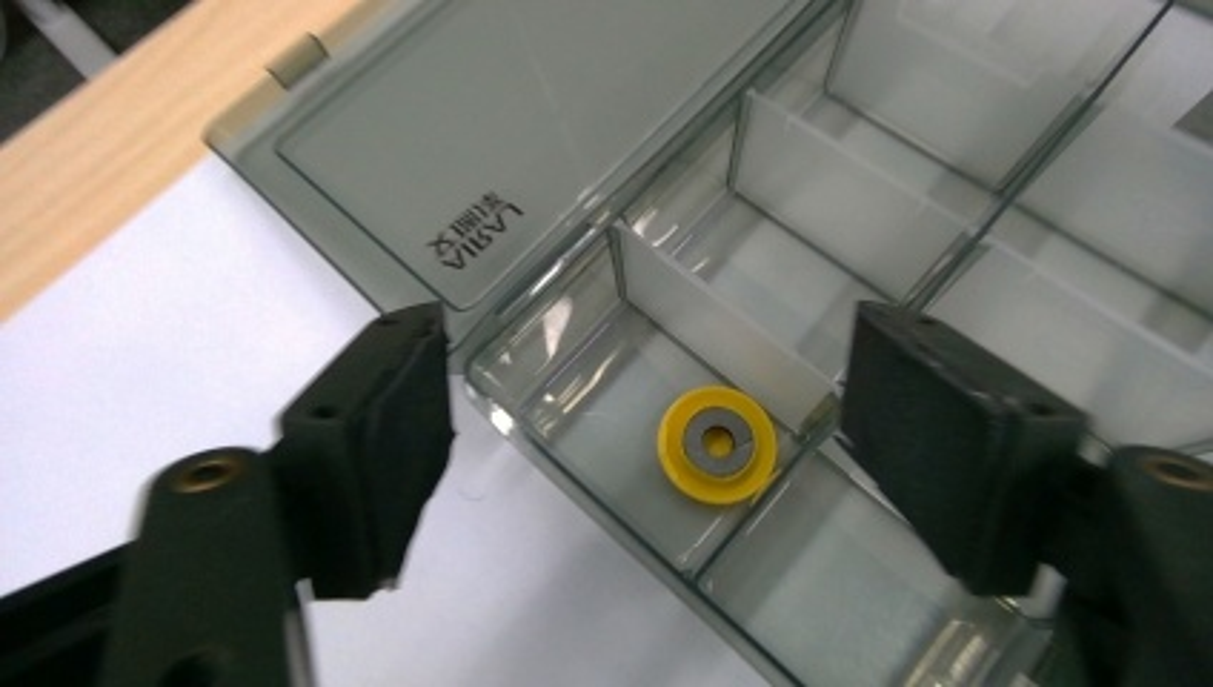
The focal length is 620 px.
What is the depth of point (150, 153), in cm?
24.6
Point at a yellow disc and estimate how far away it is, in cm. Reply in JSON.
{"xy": [713, 490], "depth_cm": 15.3}
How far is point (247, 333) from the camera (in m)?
0.19
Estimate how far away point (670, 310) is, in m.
0.16
